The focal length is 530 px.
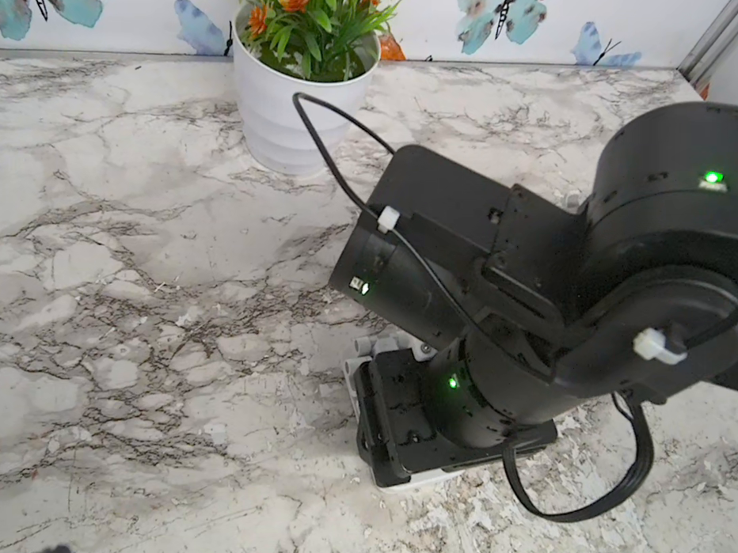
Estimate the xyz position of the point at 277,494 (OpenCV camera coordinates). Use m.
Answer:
(-0.064, 0.140, 0.360)

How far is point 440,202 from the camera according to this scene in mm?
216

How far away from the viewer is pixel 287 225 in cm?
48.5

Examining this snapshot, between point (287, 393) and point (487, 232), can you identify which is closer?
point (487, 232)

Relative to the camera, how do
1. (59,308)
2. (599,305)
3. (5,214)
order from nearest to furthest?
(599,305), (59,308), (5,214)

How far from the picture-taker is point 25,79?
0.49 m

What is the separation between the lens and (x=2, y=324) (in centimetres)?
36.4

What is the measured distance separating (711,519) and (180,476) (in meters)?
0.41

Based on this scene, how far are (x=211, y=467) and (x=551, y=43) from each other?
697mm

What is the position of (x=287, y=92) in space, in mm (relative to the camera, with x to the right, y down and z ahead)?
(-68, -140, 428)

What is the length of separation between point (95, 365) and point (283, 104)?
243 mm

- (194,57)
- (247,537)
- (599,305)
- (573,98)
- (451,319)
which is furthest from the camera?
(573,98)

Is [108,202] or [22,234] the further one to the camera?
[108,202]

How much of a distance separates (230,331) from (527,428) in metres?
0.23

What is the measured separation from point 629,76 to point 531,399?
2.353 ft

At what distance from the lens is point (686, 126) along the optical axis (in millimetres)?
181

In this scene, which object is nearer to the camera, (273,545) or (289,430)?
(273,545)

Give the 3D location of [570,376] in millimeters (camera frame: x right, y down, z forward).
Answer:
(73, 35, 206)

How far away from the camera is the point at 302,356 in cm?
42.0

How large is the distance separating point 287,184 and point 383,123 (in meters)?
0.15

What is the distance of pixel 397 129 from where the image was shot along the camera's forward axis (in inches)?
23.65

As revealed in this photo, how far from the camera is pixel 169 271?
16.74 inches

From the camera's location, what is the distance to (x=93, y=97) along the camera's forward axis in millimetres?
503
